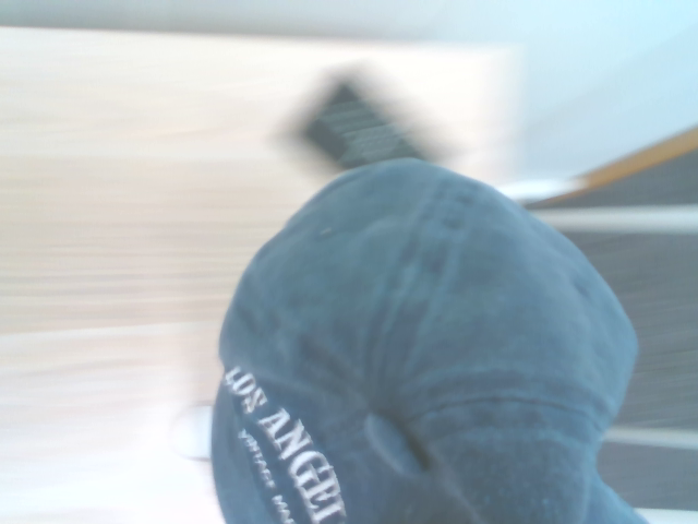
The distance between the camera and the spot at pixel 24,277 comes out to 406 millimeters.
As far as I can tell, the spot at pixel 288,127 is 466 millimeters from the camera.
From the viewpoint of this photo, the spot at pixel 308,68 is 473 millimeters away.
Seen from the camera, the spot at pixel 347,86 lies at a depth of 481 millimeters.
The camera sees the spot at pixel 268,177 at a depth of 460 millimeters.
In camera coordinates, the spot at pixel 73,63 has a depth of 422 millimeters.
